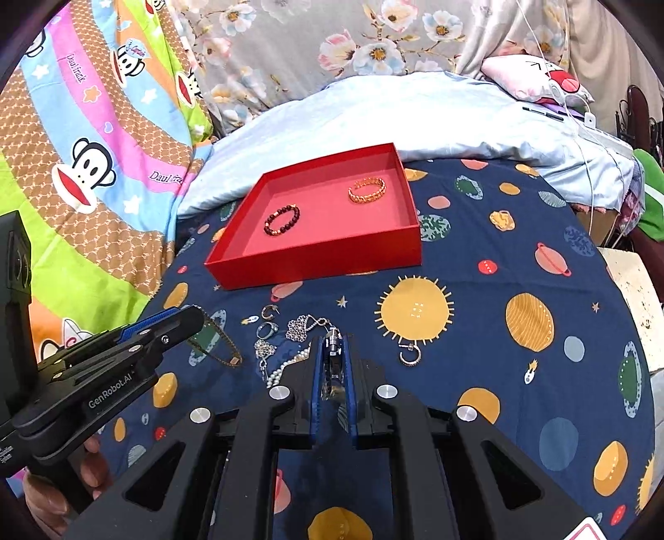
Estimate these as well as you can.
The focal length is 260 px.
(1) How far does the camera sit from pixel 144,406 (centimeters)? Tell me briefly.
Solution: 22.0 cm.
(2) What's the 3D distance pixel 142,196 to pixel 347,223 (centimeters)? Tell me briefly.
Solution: I get 55.1 cm.
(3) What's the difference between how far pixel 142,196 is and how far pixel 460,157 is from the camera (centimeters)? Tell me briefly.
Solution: 13.3 cm more distance.
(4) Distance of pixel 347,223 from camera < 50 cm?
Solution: Yep.
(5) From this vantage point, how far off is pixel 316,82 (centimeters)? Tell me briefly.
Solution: 90.3 cm or so.
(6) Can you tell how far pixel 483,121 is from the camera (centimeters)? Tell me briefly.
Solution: 41.5 cm from the camera.
